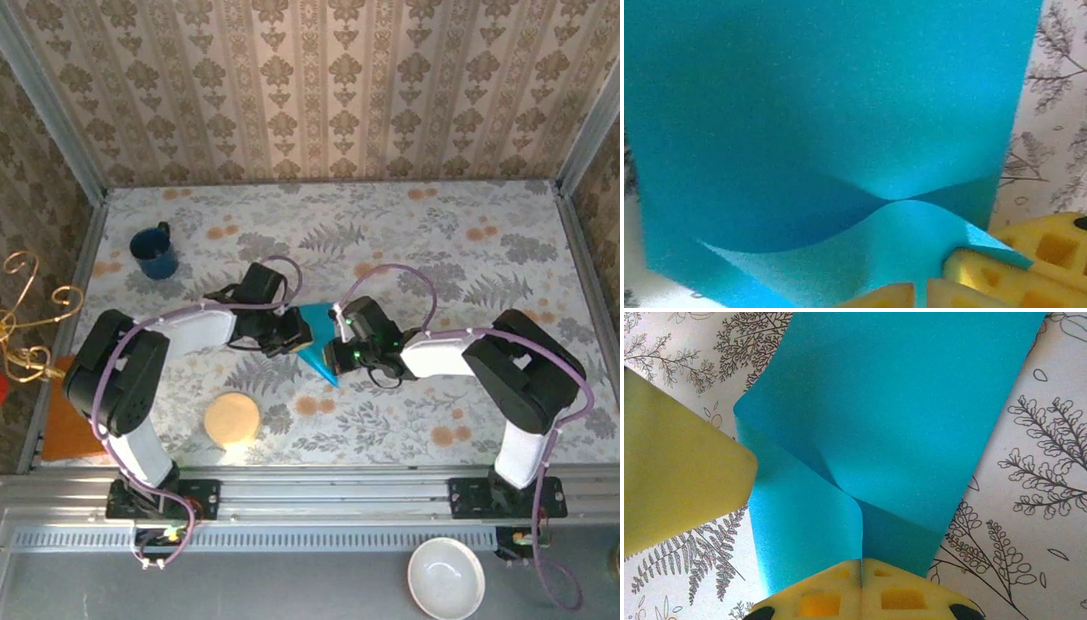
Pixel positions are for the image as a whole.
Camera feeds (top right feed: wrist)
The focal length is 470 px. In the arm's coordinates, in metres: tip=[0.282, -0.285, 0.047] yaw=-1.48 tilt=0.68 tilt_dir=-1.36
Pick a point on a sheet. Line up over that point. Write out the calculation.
Sheet: pixel (835, 25)
Where the gripper would land: (847, 239)
Offset right in the image: about 0.002 m
Offset up in the image: about 0.052 m
Image right, in the arm's axes = (cos(yaw), sin(yaw)) = (cos(-1.48), sin(-1.48)) = (0.091, -0.996)
Image up, in the arm's axes = (-sin(yaw), cos(yaw)) = (0.996, 0.091)
Move = offset right * image right + offset up * image up = 0.002 * (0.091, -0.996) + 0.052 * (0.996, 0.091) = (0.052, 0.003) m
Goal = tip + move = (0.282, -0.285) + (0.052, 0.003) = (0.334, -0.282) m
Length of the move = sqrt(0.052^2 + 0.003^2) = 0.052 m
Lined up to begin with (within 0.02 m)? 0.052 >= 0.02, so no
